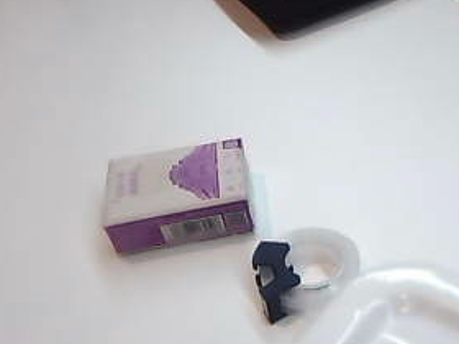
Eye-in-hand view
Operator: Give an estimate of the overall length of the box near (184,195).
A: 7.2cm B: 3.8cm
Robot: A
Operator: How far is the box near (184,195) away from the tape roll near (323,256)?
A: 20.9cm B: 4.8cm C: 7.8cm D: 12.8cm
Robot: C
